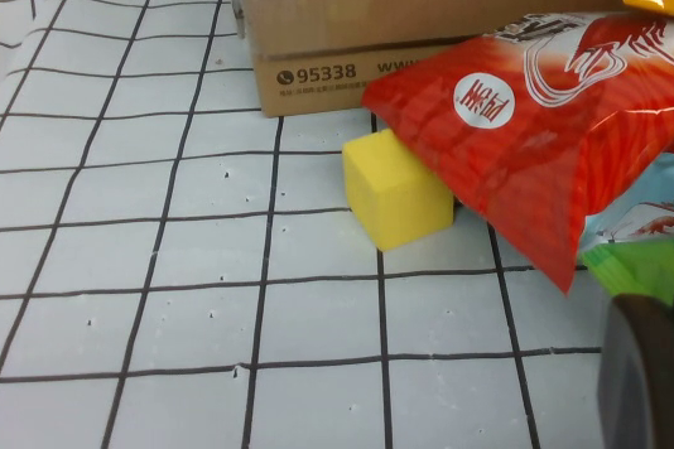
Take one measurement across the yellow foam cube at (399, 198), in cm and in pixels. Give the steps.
Physical size ≈ 4.6 cm
Edge pixels: (375, 134), (415, 239)
Size in pixels = √((415 - 375)² + (239 - 134)²) = 112 px
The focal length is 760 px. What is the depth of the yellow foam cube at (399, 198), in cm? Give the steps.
Depth = focal length × physical size / size in pixels = 760 × 4.6 / 112 = 31.2 cm
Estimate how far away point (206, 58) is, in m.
0.435
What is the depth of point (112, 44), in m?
0.452
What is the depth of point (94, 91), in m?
0.412
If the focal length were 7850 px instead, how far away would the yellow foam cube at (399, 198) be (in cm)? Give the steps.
Depth = focal length × physical size / size in pixels = 7850 × 4.6 / 112 = 322.4 cm
